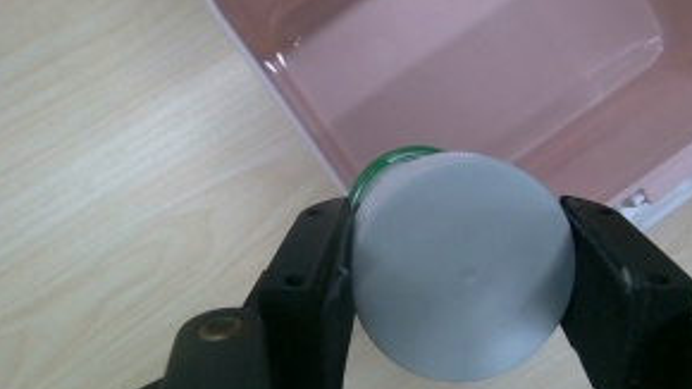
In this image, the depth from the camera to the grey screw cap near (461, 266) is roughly 9 cm.
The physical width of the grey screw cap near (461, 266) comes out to 4 cm.
